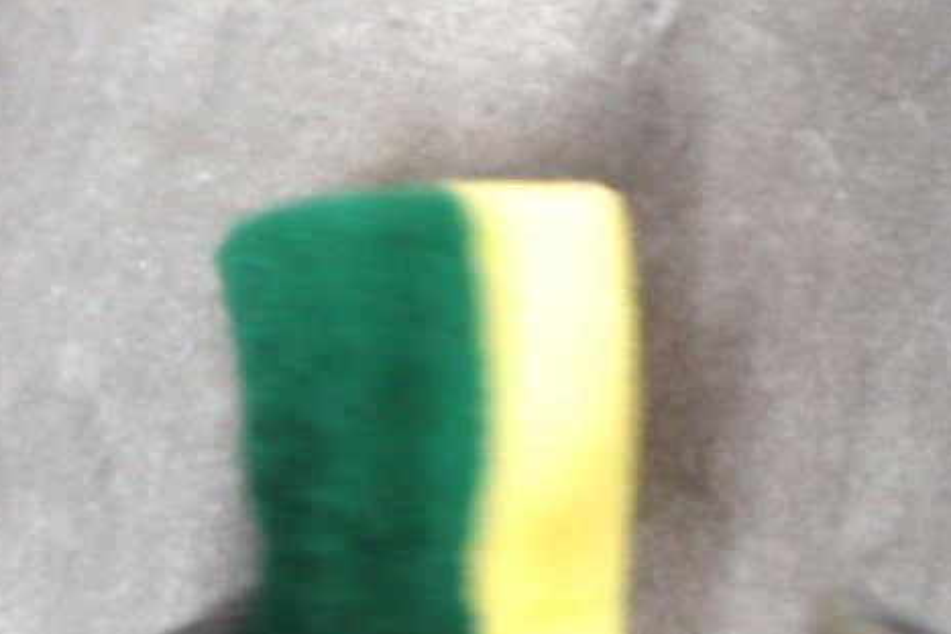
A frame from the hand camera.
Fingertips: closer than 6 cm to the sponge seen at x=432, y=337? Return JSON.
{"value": true}
